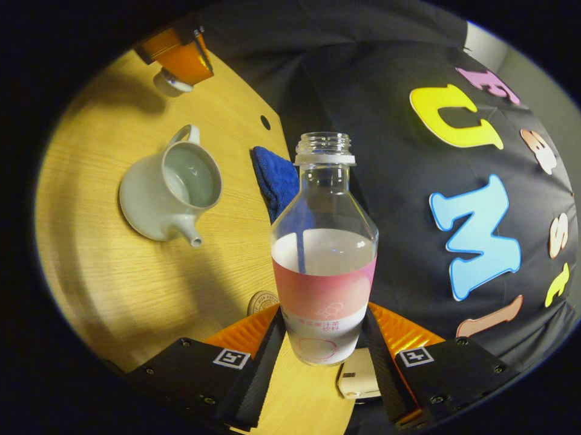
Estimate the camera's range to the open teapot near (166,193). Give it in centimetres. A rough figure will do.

10 cm.

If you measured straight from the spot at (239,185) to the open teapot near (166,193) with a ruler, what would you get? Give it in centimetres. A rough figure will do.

23 cm.

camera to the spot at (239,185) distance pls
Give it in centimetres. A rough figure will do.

32 cm.

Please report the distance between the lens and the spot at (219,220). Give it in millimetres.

250 mm.

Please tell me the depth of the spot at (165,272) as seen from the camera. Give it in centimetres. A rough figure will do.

15 cm.

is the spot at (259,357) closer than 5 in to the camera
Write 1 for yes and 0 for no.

1

